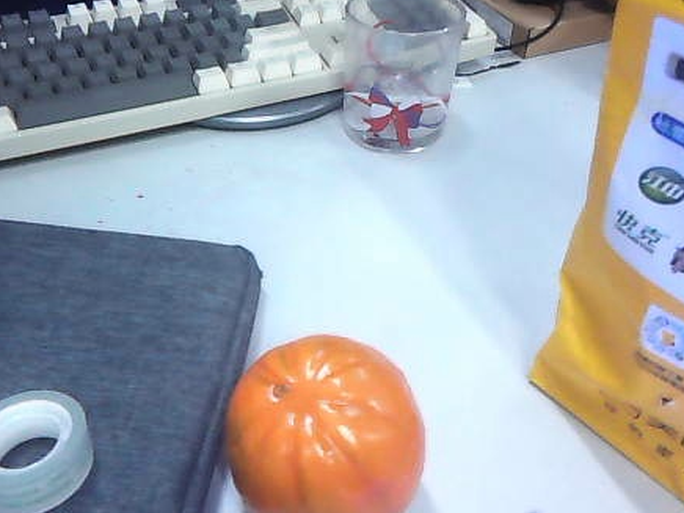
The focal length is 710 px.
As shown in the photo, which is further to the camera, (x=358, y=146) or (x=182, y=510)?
(x=358, y=146)

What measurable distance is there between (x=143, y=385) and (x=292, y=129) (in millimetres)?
262

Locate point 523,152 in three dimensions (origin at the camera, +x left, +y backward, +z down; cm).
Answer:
(-12.7, -50.6, -7.3)

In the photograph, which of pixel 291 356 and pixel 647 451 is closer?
pixel 291 356

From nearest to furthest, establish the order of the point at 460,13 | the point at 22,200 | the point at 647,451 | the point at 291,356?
the point at 291,356 < the point at 647,451 < the point at 22,200 < the point at 460,13

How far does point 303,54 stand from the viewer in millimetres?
521

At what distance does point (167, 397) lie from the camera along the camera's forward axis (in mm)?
306

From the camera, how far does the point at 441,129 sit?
513 mm

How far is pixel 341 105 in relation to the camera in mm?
540

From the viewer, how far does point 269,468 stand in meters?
0.250

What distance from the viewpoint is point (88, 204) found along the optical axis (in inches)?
17.39

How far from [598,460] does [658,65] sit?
0.180m

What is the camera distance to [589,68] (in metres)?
0.606

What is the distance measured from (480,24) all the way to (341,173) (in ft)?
0.622

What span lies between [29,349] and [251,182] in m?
0.190

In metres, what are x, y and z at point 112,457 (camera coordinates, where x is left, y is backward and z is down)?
(0.092, -0.284, 0.080)

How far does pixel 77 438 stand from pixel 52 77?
29.5cm

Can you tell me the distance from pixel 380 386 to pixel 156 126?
0.980 feet

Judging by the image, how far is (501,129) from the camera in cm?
52.9

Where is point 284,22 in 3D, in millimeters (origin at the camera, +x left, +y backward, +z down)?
(44, -545, -181)

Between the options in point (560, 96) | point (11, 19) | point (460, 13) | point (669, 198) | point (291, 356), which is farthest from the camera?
point (560, 96)

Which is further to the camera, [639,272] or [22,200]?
[22,200]

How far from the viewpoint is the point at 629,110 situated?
0.235m
